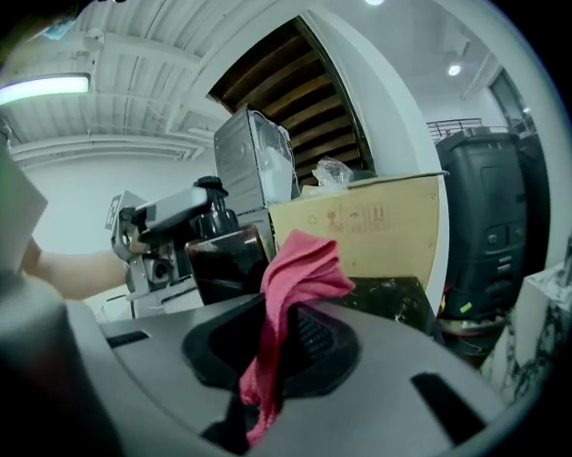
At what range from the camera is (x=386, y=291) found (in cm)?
28.7

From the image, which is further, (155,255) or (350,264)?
(350,264)

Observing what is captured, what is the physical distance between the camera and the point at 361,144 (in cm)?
163.8

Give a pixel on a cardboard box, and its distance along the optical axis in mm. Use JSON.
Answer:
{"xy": [376, 223], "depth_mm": 320}

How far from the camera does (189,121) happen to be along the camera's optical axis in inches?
55.92

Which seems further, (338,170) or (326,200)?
(338,170)

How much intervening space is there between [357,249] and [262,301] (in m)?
0.350

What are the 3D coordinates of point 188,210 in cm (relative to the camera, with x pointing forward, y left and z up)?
(11.9, 9.8, 1.9)

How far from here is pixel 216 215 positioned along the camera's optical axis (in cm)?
12.5

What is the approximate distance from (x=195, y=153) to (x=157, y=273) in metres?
2.753

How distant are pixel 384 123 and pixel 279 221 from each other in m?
0.887

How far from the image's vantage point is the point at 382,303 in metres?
0.252

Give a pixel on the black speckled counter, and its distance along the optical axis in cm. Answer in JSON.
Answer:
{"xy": [394, 302], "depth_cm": 24.3}

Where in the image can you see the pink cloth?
[299,271]

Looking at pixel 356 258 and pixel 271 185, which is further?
pixel 271 185

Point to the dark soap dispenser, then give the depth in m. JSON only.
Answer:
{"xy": [226, 260], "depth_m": 0.110}

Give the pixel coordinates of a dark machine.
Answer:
[498, 223]

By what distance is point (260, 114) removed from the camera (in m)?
0.905

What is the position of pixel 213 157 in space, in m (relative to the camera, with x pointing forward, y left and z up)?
(2.500, 1.526, 1.517)

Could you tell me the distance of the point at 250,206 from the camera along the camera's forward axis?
0.938 metres

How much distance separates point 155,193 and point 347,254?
2597mm

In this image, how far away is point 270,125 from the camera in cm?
100.3
